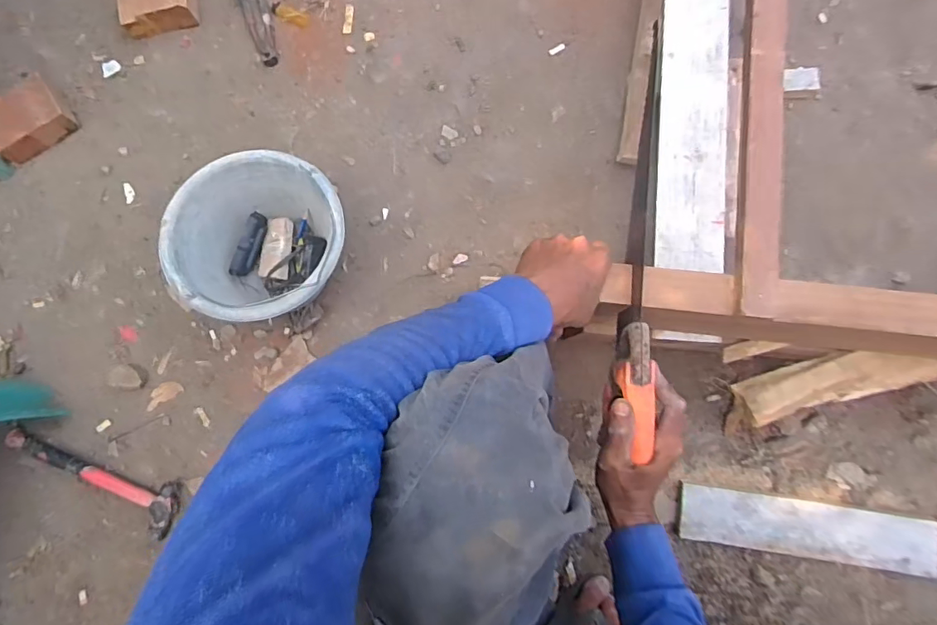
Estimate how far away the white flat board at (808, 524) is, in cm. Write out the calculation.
Edges: (679, 509), (936, 551)
Physical size ≈ 38.3 cm
Size in pixels = sqrt((936 - 679)^2 + (551 - 509)^2) = 260 px
Focal length ≈ 510 px
Distance = focal length * physical size / size in pixels = 510 * 38.3 / 260 = 75.1 cm
